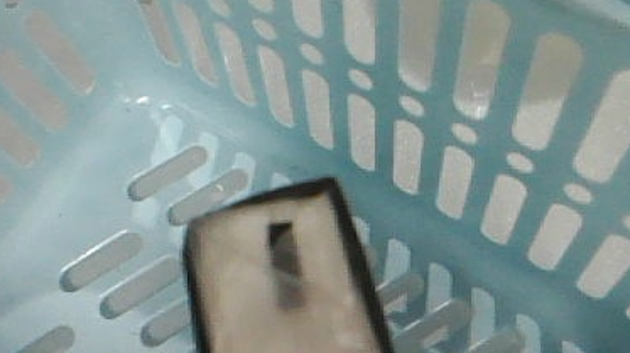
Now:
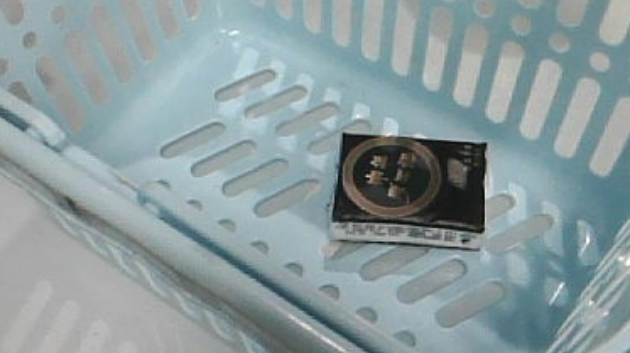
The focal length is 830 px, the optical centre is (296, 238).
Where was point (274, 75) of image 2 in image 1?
[205, 154]
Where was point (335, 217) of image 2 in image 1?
out of view
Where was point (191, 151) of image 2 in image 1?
[100, 277]
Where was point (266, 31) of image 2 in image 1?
[189, 93]
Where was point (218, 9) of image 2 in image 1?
[122, 71]
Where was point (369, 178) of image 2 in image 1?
hidden
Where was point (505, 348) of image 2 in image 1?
out of view
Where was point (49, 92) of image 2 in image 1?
out of view
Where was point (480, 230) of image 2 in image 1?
out of view
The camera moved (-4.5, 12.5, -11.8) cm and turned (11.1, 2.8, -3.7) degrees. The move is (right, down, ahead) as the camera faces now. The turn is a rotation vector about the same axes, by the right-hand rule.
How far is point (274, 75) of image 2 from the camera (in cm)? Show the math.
Same point in image 1: (205, 154)
Lens distortion: small
With the camera's turn undone = (205, 154) rotated by (-11.1, -2.8, 3.7) degrees = (164, 308)
Parallax in y = 308 - 75 = 233 px
Pixels from centre = 308 - 238 = 70 px
Depth = (focal length · move down - pixels from centre · move ahead) / parallax = (830 · 12.5 - 70 · (-11.8)) / 233 = (10375 - (-826)) / 233 = 11201 / 233 = 48.1 cm
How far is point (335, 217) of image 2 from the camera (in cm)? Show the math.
Same point in image 1: out of view, so can't triangulate
Estimated depth ≈ 40.0 cm
